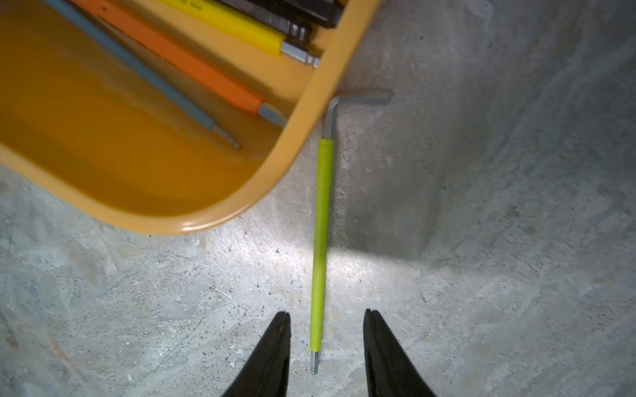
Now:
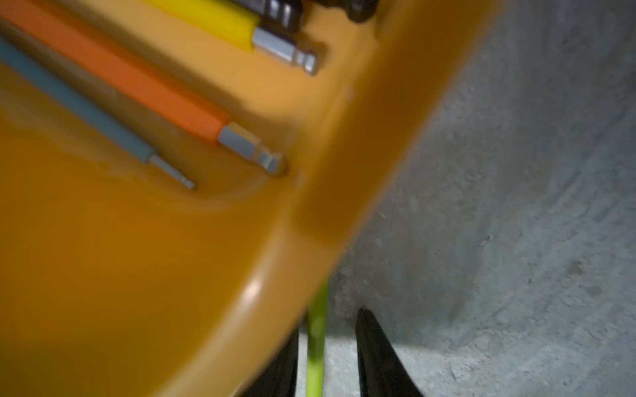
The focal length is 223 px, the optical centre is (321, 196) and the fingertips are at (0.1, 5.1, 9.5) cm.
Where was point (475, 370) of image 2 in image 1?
[441, 295]
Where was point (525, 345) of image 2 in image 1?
[479, 275]
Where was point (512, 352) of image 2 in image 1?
[469, 280]
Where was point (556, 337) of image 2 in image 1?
[503, 268]
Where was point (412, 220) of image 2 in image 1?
[389, 173]
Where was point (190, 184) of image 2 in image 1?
[237, 145]
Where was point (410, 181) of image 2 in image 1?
[386, 145]
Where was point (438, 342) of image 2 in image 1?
[411, 271]
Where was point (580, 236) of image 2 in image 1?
[514, 186]
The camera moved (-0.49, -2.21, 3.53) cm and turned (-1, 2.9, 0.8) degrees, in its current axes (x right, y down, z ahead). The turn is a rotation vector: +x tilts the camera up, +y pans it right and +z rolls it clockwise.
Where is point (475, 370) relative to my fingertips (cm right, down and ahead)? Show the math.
Match in image 1: (441, 295)
Lens distortion: small
Without the rotation = (441, 295) rotated by (1, -2.9, -0.8) degrees = (427, 286)
Disparity in y = 286 - 370 = -84 px
Pixels from centre = 286 - 196 = 90 px
Depth = (focal length * move down - pixels from centre * move ahead) / disparity = (223 * (-2.21) - 90 * 3.53) / (-84) = (-492.83 - 317.7) / (-84) = -810.53 / (-84) = 9.6 cm
Right of the camera ~ 6.7 cm
Down from the camera ~ 7.1 cm
Offset = (right, down, depth) - fingertips = (6.7, 7.1, 9.6) - (0.1, 5.1, 9.5) = (6.6, 2.0, 0.1) cm
Between the fingers? no
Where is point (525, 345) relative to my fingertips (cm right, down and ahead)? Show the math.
Match in image 1: (479, 275)
Lens distortion: small
Without the rotation = (479, 275) rotated by (1, -2.9, -0.8) degrees = (463, 266)
Disparity in y = 266 - 345 = -79 px
Pixels from centre = 266 - 196 = 70 px
Depth = (focal length * move down - pixels from centre * move ahead) / disparity = (223 * (-2.21) - 70 * 3.53) / (-79) = (-492.83 - 247.1) / (-79) = -739.93 / (-79) = 9.4 cm
Right of the camera ~ 8.6 cm
Down from the camera ~ 5.9 cm
Offset = (right, down, depth) - fingertips = (8.6, 5.9, 9.4) - (0.1, 5.1, 9.5) = (8.5, 0.8, -0.1) cm
Between the fingers? no
